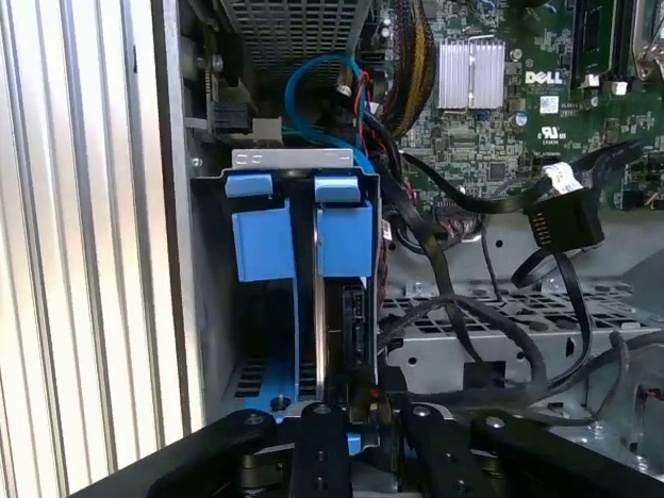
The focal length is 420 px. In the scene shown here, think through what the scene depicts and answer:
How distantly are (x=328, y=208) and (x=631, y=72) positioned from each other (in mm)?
270

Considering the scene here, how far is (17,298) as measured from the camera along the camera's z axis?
0.311 metres

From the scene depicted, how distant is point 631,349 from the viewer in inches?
7.89

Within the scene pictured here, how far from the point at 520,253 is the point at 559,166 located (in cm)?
13.7

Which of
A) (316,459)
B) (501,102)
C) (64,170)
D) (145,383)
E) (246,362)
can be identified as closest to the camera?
(316,459)

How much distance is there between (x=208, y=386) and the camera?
0.176 m

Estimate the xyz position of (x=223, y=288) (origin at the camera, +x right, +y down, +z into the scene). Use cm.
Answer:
(-5.4, 2.0, 21.1)

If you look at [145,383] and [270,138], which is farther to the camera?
[145,383]

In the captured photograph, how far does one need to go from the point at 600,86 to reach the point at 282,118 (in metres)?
0.217

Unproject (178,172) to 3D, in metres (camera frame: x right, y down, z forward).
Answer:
(-0.051, -0.025, 0.140)

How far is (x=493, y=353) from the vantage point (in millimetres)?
230

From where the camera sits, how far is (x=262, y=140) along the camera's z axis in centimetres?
20.2

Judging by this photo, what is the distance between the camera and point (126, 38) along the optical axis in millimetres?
292

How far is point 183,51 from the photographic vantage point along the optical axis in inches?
5.50

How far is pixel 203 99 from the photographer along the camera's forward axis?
0.537ft

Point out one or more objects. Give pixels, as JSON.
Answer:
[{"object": "loose black cables", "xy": [458, 312]}, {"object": "small dark plug", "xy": [357, 393]}]

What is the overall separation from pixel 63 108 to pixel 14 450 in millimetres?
268

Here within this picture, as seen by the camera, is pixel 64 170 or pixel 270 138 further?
pixel 64 170
